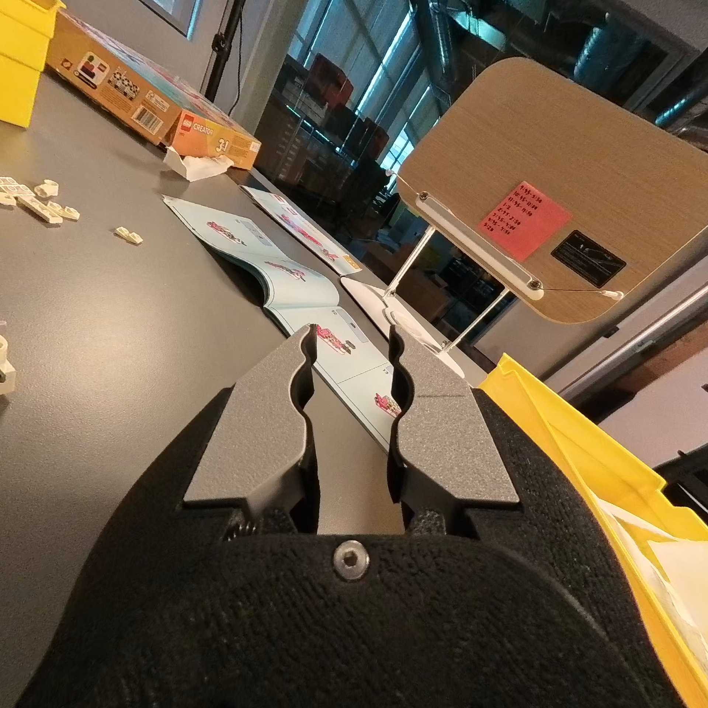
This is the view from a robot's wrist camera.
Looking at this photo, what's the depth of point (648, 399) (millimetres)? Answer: 2468
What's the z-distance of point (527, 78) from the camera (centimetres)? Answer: 39.8
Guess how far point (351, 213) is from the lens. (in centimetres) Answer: 403.9
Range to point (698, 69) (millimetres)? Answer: 2102
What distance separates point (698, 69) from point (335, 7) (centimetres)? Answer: 355.7
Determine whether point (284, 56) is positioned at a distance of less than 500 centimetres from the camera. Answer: Yes
